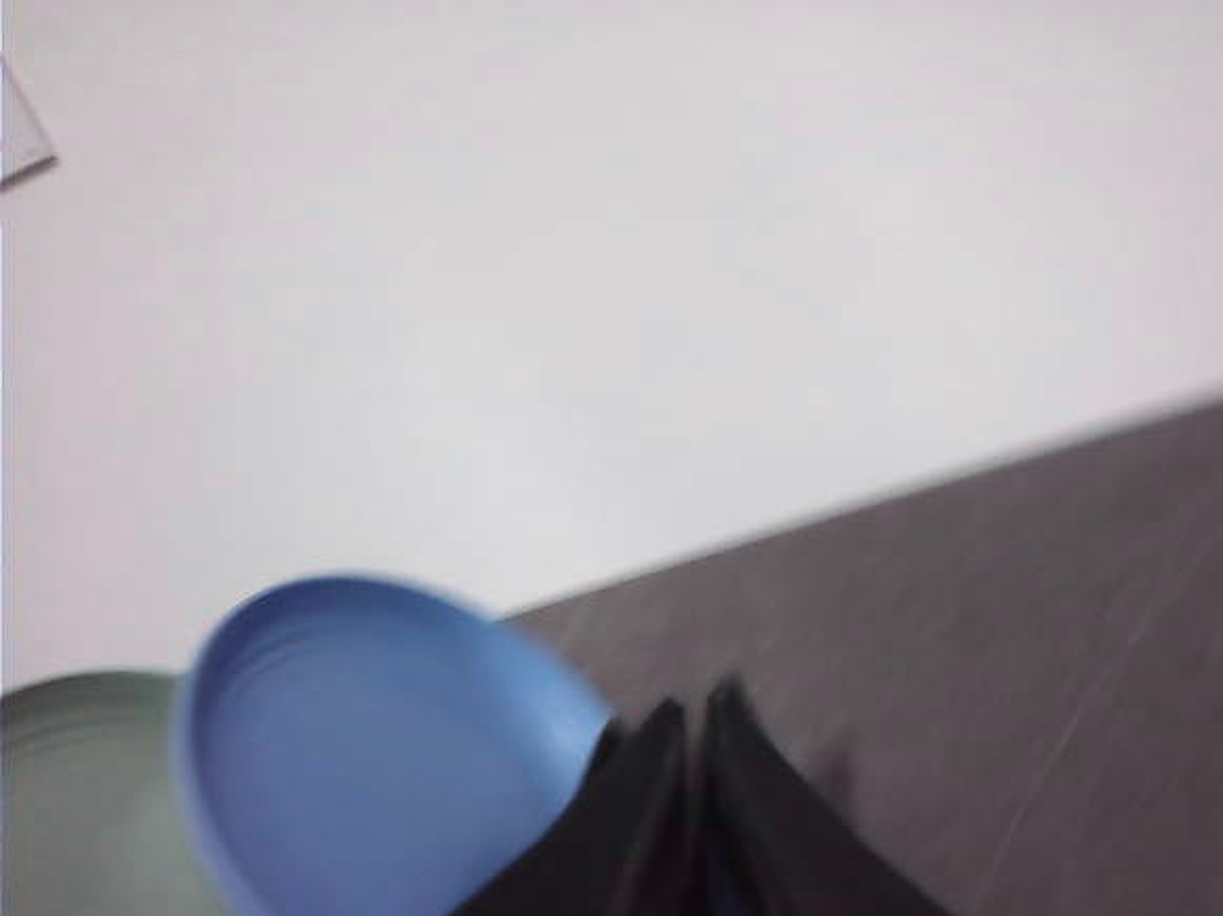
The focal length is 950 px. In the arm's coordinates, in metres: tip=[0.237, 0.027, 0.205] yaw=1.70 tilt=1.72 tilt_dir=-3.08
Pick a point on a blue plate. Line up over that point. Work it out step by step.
Blue plate: at (369, 769)
Where the gripper would land: below the image
Offset right in the image ≈ -0.154 m
Offset up in the image ≈ 0.208 m
Image right, in the arm's axes = (cos(yaw), sin(yaw)) = (cos(1.70), sin(1.70)) = (-0.129, 0.992)
Image up, in the arm's axes = (-sin(yaw), cos(yaw)) = (-0.992, -0.129)
Move = offset right × image right + offset up × image up = -0.154 × (-0.129, 0.992) + 0.208 × (-0.992, -0.129) = (-0.186, -0.180) m
Target = tip + move = (0.237, 0.027) + (-0.186, -0.180) = (0.051, -0.153) m
Length of the move = √((-0.186)² + (-0.180)²) = 0.259 m
Lined up before the move (within 0.02 m)? 0.259 ≥ 0.02, so no
